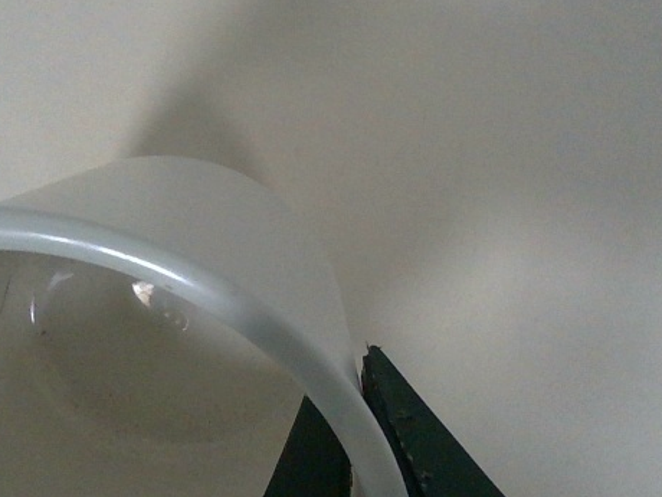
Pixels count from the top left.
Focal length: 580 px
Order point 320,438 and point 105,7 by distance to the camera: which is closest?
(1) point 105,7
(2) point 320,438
(2) point 320,438

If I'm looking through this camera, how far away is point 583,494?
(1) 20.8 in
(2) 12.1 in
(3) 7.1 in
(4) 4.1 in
(3) 7.1 in

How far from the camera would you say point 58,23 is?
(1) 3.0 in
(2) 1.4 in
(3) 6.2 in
(3) 6.2 in

